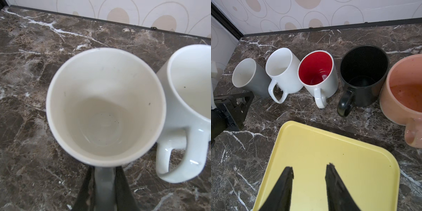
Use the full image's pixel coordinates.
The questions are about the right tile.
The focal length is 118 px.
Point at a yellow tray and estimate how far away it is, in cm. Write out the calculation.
Location: (323, 146)
Edge pixels: (267, 166), (398, 166)
Span in pixels = 398 - 267 = 131 px
Actual span: about 28.4 cm
Depth = focal length * actual span / span in pixels = 118 * 28.4 / 131 = 25.6 cm
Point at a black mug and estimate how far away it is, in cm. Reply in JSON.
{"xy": [363, 73], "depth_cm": 27.5}
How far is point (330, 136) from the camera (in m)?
0.274
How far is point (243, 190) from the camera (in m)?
0.318
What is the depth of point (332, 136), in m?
0.272
